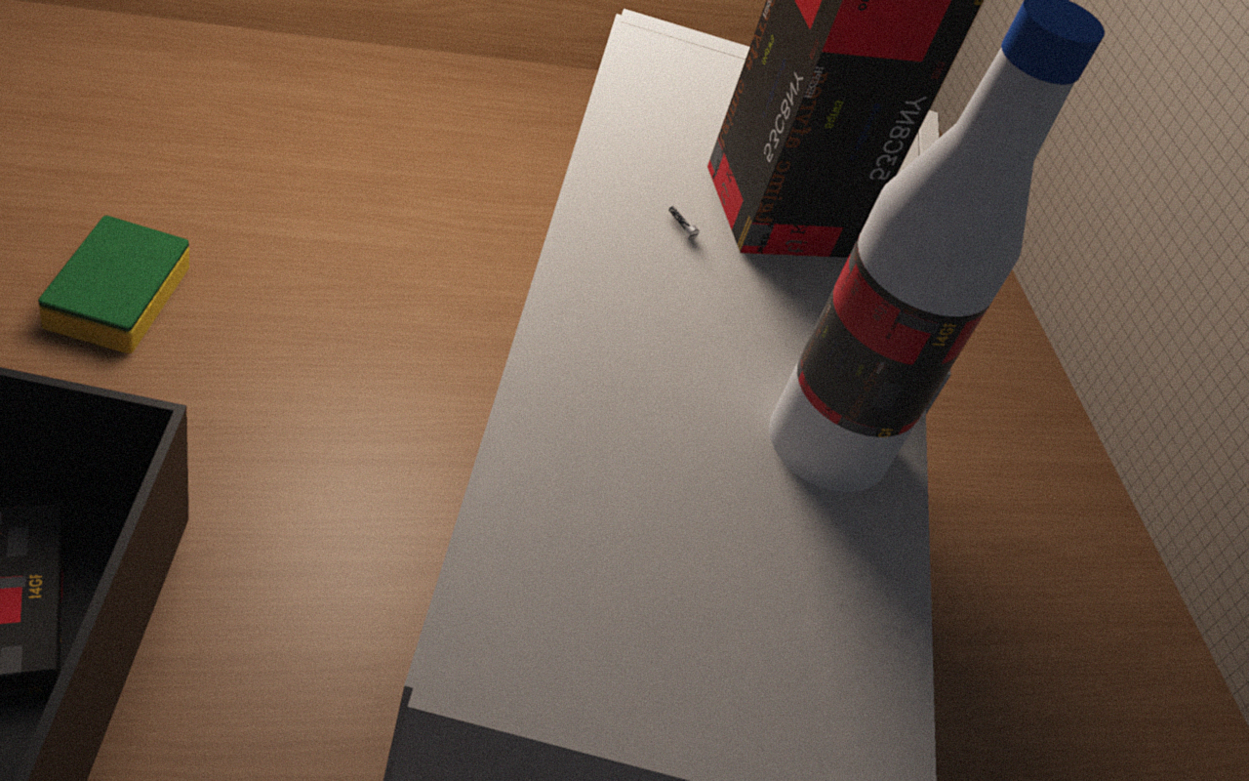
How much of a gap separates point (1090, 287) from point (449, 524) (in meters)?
0.654

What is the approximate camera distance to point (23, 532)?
2.620 feet

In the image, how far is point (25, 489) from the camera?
2.772ft

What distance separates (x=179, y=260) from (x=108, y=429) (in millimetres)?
237

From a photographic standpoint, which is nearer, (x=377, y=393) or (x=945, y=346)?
(x=945, y=346)

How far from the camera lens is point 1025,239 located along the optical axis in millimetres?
1283

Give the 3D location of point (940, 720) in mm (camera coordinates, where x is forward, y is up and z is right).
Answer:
(903, -238, 228)

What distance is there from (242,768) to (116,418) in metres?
0.231

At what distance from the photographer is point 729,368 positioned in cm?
61.4

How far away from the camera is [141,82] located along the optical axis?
1170 millimetres

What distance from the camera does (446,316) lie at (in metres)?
1.058

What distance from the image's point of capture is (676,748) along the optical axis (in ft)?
1.534

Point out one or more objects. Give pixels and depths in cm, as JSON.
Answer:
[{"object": "bolt", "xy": [688, 228], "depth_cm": 67.0}, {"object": "sponge", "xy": [114, 284], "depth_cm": 95.3}]

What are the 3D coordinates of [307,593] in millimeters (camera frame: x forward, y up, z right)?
(850, -138, -215)

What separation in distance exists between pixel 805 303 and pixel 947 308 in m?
0.173

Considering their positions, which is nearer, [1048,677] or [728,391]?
[728,391]

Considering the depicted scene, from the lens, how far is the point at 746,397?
603 mm
